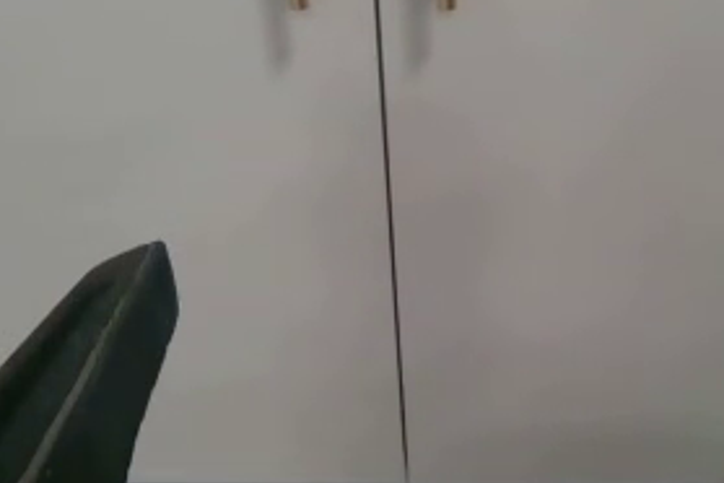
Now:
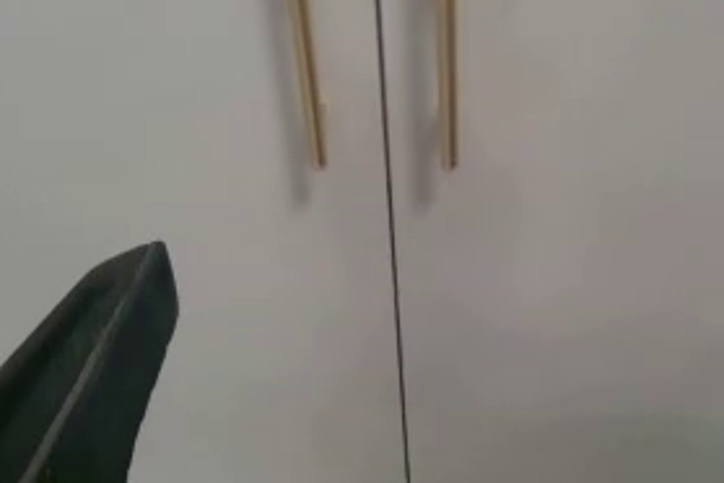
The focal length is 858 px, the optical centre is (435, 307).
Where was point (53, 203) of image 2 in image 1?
[1, 63]
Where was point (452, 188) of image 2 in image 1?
[448, 33]
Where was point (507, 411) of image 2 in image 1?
[510, 322]
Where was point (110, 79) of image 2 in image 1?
out of view
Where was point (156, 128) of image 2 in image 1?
out of view
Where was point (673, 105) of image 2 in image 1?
out of view
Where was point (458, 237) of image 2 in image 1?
[456, 107]
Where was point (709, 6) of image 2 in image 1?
out of view
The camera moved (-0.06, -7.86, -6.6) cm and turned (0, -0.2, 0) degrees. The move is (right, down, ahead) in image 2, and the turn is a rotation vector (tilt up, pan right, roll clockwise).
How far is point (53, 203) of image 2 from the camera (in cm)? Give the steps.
In image 1: (1, 63)
Lens distortion: small
Without the rotation = (1, 63) rotated by (0, 0.2, 0) degrees = (5, 63)
Disparity in y = 63 - 203 = -140 px
Pixels from centre = 63 - 307 = -244 px
Depth = (focal length * move down - pixels from centre * move ahead) / disparity = (858 * (-7.86) - (-244) * (-6.6)) / (-140) = (-6743.88 - 1610.4) / (-140) = -8354.28 / (-140) = 59.7 cm
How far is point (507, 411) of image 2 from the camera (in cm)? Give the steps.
In image 1: (510, 322)
Lens distortion: small
Without the rotation = (510, 322) rotated by (0, 0.2, 0) degrees = (513, 322)
Disparity in y = 322 - 411 = -89 px
Pixels from centre = 322 - 307 = 15 px
Depth = (focal length * move down - pixels from centre * move ahead) / disparity = (858 * (-7.86) - 15 * (-6.6)) / (-89) = (-6743.88 - (-99)) / (-89) = -6644.88 / (-89) = 74.7 cm
